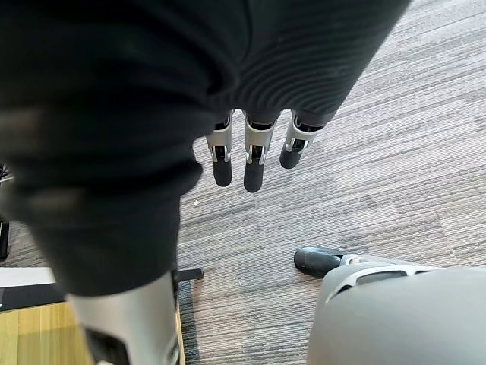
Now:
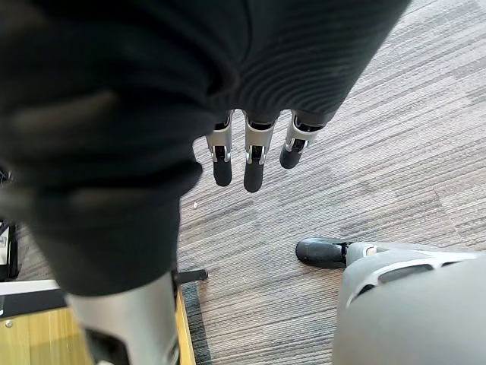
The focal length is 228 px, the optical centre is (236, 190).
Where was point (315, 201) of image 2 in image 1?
[317, 210]
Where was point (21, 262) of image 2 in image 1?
[11, 244]
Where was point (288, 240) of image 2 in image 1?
[287, 247]
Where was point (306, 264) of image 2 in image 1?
[303, 272]
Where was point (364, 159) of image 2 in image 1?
[369, 173]
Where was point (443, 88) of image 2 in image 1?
[453, 111]
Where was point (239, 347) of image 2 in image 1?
[229, 349]
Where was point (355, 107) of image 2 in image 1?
[365, 120]
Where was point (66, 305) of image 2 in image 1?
[62, 301]
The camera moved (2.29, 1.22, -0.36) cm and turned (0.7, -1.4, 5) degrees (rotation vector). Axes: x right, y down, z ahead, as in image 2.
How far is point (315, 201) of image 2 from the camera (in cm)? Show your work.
Match in image 1: (317, 210)
Lens distortion: small
With the camera's turn undone = (317, 210) rotated by (-0.7, 1.4, -5) degrees = (325, 206)
Disparity in x = 325 − 315 = 10 px
Pixels from centre = 325 − 236 = 89 px
Depth = (focal length × move right − pixels from centre × move ahead) / disparity = (228 × 2.29 − 89 × (-0.36)) / 10 = (522.12 − (-32.04)) / 10 = 554.16 / 10 = 55.4 cm
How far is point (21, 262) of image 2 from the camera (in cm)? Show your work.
Match in image 1: (11, 244)
Lens distortion: small
With the camera's turn undone = (11, 244) rotated by (-0.7, 1.4, -5) degrees = (27, 264)
Disparity in x = 27 − 21 = 6 px, too small to triangulate
Depth ≈ 88.2 cm
